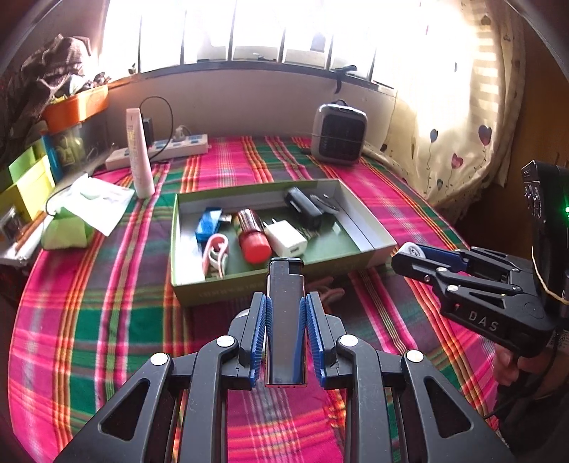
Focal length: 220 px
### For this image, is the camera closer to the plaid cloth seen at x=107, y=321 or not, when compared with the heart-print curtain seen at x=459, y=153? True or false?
true

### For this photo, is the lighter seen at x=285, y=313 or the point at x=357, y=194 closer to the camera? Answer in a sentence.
From the camera's viewpoint, the closer of the lighter seen at x=285, y=313 and the point at x=357, y=194 is the lighter seen at x=285, y=313.

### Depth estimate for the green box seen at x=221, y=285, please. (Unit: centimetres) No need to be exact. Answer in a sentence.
The distance from the camera to the green box seen at x=221, y=285 is 18 centimetres.

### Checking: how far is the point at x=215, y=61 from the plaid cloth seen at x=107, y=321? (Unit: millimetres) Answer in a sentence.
The 3D distance between the point at x=215, y=61 and the plaid cloth seen at x=107, y=321 comes to 629 millimetres.

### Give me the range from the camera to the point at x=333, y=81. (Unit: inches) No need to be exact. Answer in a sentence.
In this image, the depth of the point at x=333, y=81 is roughly 20 inches.

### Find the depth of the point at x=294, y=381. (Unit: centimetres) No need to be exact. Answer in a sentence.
The z-distance from the camera to the point at x=294, y=381 is 9 centimetres.

